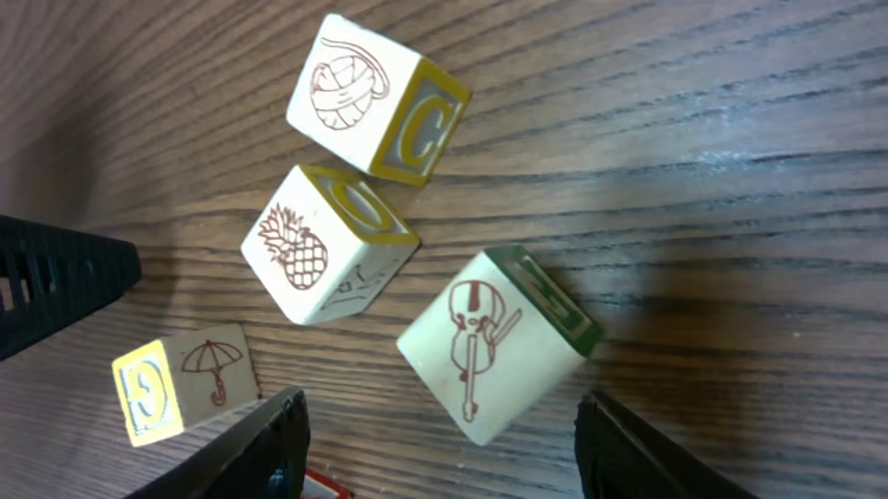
[request] Up-down offset from the TCP line to the violin block seen at 504,334, per the wrist camera? [millimetres]
[reply] Up 18 mm.
[request] Is the pointing axis of your fingers within 17 mm of the pineapple block seen at 328,247?
[1] Yes
[2] No
[reply] 2
[request] Quick one: lateral offset from the jaws to the violin block seen at 504,334? [millimetres]
[reply] Right 13 mm.
[request] What forward advance puts the fingertips level with the pineapple block seen at 328,247?
[1] 27 mm
[2] 45 mm
[reply] 1
